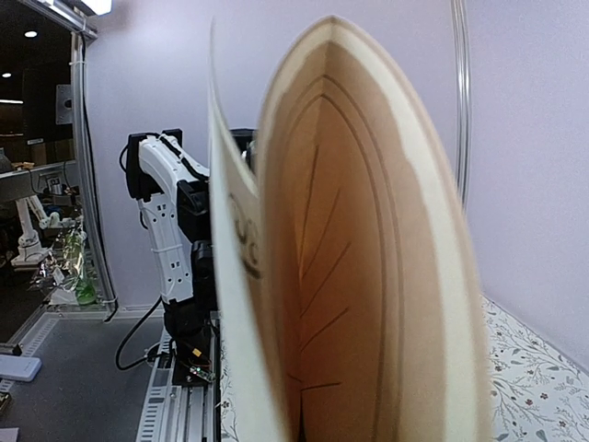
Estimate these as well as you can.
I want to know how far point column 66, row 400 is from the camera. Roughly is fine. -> 16 in.
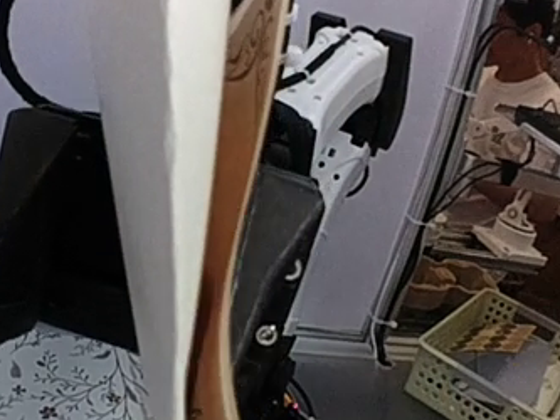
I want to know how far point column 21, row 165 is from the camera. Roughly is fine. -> 5 in.
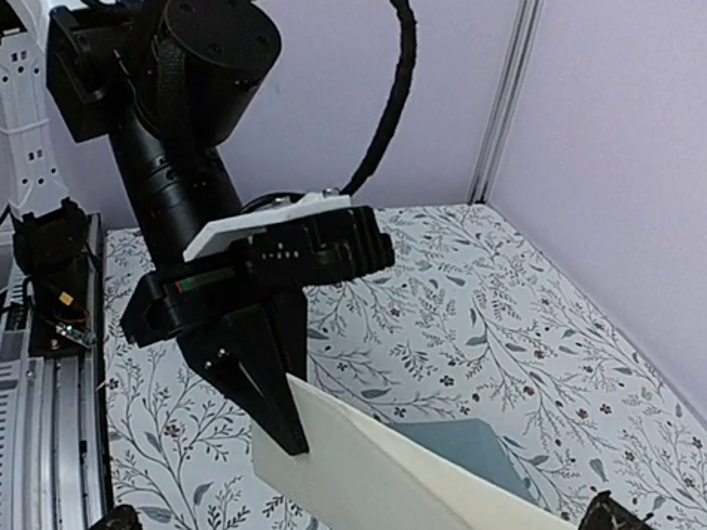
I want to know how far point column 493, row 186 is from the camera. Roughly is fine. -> 39 in.
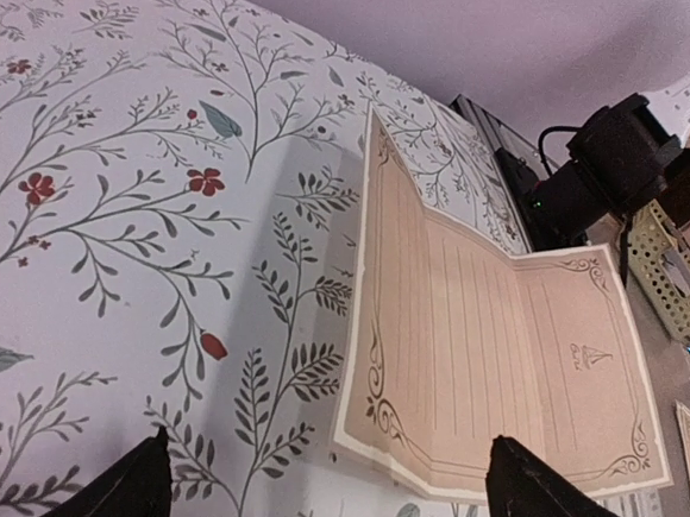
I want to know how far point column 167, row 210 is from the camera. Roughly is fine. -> 6 in.
